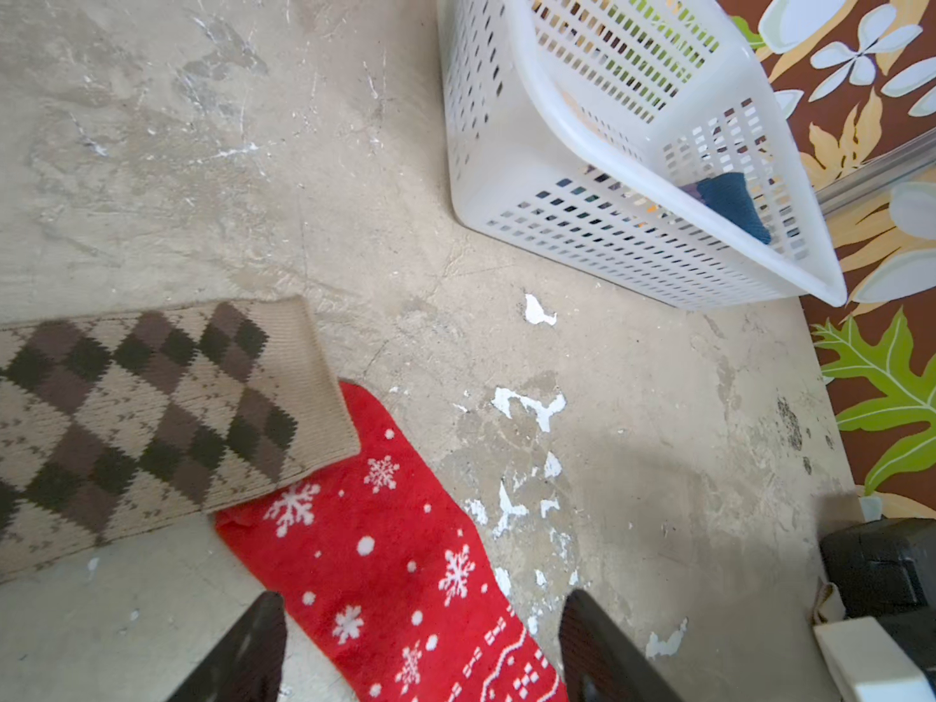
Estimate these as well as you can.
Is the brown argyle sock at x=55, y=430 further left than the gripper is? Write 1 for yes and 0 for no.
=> 1
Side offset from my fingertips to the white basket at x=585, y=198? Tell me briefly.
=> Close to 8 centimeters right.
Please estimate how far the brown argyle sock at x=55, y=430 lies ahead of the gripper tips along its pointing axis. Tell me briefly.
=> It's 5 centimeters.
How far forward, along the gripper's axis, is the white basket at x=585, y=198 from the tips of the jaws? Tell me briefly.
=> Approximately 18 centimeters.
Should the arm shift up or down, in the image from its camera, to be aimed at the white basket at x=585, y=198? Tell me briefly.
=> That's a move up.
